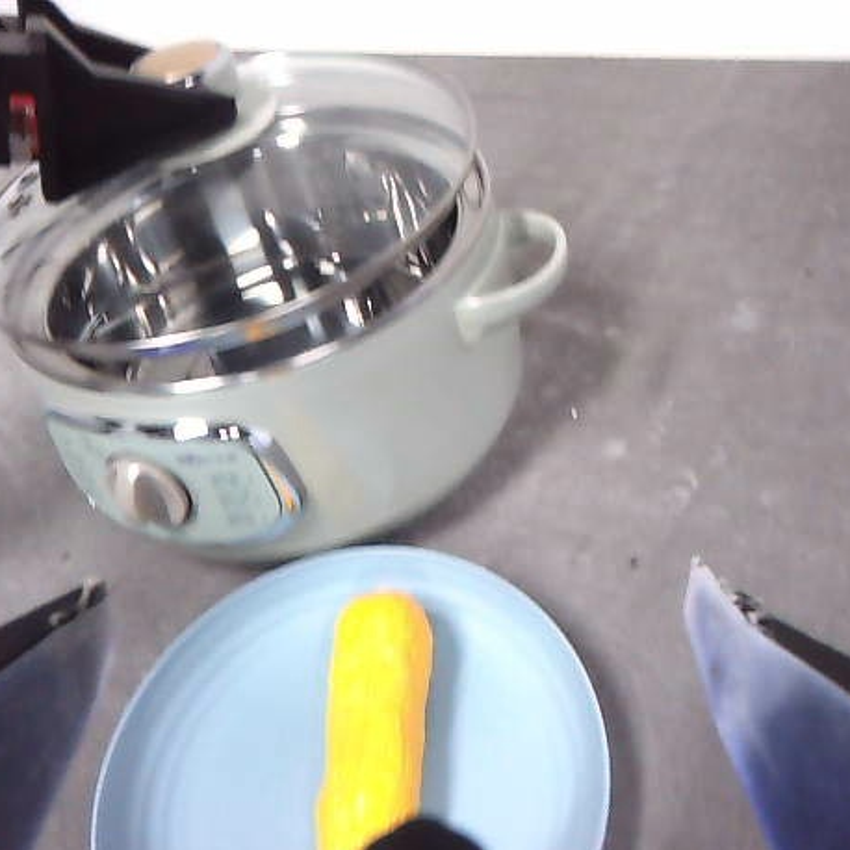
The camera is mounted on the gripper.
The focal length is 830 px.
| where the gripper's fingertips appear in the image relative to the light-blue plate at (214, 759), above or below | Above. |
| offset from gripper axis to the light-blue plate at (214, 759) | Left: 8.2 cm; down: 18.2 cm. |
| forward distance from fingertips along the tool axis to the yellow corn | 16.4 cm. |
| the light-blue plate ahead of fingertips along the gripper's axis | 16.8 cm. |
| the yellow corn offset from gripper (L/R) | Left: 1.1 cm. |
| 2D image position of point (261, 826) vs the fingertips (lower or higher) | Lower. |
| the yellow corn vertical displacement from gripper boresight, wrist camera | Down: 13.9 cm. |
